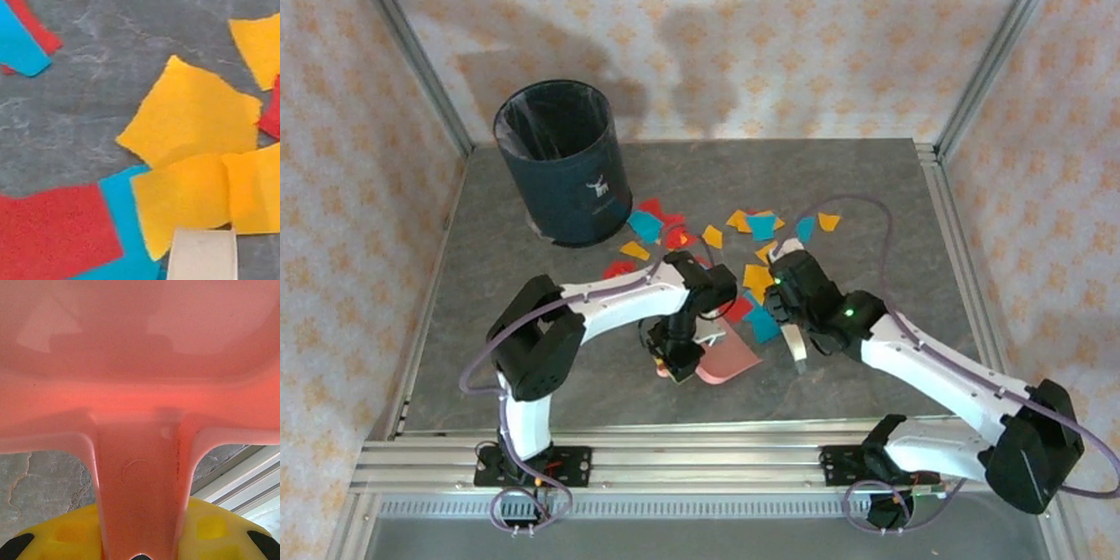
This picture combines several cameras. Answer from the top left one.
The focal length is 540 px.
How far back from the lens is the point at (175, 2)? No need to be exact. 29 cm
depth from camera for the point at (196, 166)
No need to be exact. 26 cm
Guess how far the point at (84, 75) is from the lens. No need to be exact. 27 cm
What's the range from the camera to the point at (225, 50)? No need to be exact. 28 cm
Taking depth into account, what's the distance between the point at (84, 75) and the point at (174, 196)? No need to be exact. 8 cm
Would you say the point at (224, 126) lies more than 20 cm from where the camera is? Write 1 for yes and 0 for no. 1
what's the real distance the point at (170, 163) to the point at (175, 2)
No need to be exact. 9 cm
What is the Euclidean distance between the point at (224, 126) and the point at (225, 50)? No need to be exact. 4 cm
